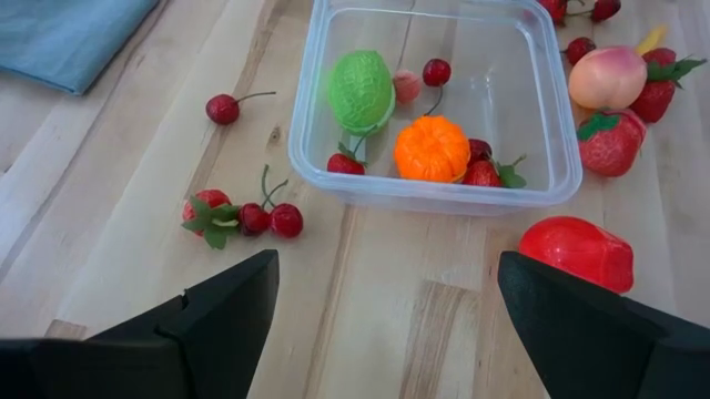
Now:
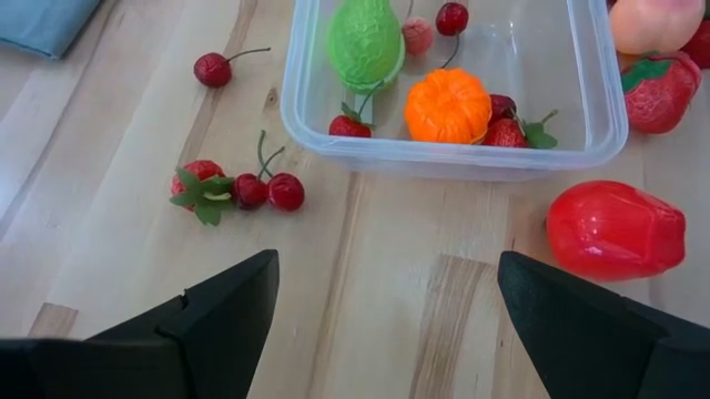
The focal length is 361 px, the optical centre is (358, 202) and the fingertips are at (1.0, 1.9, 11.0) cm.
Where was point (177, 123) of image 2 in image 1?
[187, 155]
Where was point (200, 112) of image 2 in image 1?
[209, 146]
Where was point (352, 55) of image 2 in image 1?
[349, 103]
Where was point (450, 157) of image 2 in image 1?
[434, 194]
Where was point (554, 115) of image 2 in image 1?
[523, 159]
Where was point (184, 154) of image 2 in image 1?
[193, 184]
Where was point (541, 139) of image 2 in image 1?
[513, 179]
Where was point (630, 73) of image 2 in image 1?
[588, 125]
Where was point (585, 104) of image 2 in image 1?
[548, 151]
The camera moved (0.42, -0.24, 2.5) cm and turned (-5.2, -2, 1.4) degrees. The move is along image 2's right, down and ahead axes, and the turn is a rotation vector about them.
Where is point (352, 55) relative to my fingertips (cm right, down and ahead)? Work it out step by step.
In image 1: (349, 103)
Lens distortion: small
Corrected for the turn = (349, 103) rotated by (5.2, 2, -1.4) degrees = (359, 67)
Shift in y = 67 - 55 = 12 px
Pixels from centre = 67 - 202 = -135 px
Depth = (focal length * move down - pixels from centre * move ahead) / shift = (361 * (-0.24) - (-135) * 2.5) / 12 = (-86.64 - (-337.5)) / 12 = 250.86 / 12 = 20.9 cm
Right of the camera = (x - centre x) * depth / focal length = (352 - 358) * 20.9 / 361 = -0.3 cm
Down from the camera = (y - centre y) * depth / focal length = (55 - 202) * 20.9 / 361 = -8.5 cm
Offset = (right, down, depth) - fingertips = (-0.3, -8.5, 20.9) - (1.0, 1.9, 11.0) = (-1.3, -10.4, 9.9) cm
Between the fingers? no
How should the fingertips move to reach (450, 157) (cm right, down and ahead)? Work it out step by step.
In image 1: (434, 194)
Lens distortion: small
Corrected for the turn = (434, 194) rotated by (5.2, 2, -1.4) degrees = (447, 159)
Shift in x = 447 - 450 = -3 px, too small to triangulate
Estimated depth ≈ 16.8 cm
Right of the camera = (x - centre x) * depth / focal length = (450 - 358) * 16.8 / 361 = 4.3 cm
Down from the camera = (y - centre y) * depth / focal length = (157 - 202) * 16.8 / 361 = -2.1 cm
Offset = (right, down, depth) - fingertips = (4.3, -2.1, 16.8) - (1.0, 1.9, 11.0) = (3.3, -4.0, 5.8) cm
Between the fingers? no
